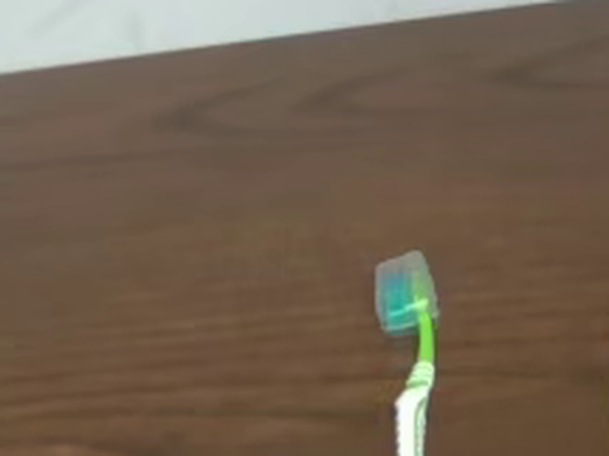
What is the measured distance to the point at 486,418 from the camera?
0.323m

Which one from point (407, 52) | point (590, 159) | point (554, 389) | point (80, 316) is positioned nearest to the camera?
point (554, 389)

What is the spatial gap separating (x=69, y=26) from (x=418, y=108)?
24.3 centimetres

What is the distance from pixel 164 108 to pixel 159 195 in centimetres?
9.7

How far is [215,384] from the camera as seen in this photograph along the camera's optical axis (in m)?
0.355

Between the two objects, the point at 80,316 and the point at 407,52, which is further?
the point at 407,52

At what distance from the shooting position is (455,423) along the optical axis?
322 millimetres

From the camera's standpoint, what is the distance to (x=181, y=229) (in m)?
0.445

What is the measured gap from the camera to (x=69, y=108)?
0.567m

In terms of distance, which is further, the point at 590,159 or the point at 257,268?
the point at 590,159

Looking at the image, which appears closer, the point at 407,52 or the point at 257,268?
the point at 257,268

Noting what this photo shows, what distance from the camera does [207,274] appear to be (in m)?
0.413

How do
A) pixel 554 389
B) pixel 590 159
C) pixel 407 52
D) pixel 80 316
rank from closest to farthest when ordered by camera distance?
pixel 554 389 → pixel 80 316 → pixel 590 159 → pixel 407 52

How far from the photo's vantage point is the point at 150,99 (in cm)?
56.1

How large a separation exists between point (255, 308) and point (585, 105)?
225 millimetres

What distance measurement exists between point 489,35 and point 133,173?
0.806 ft

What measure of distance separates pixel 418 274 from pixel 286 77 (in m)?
0.230

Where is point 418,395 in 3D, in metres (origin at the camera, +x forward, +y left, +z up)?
(0.333, -0.042, -0.061)

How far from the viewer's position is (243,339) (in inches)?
14.74

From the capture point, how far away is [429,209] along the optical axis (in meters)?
0.432

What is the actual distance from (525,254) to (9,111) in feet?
1.112

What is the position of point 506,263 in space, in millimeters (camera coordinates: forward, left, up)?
(391, -87, -15)

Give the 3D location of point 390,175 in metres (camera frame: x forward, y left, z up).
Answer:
(0.459, -0.044, 0.027)
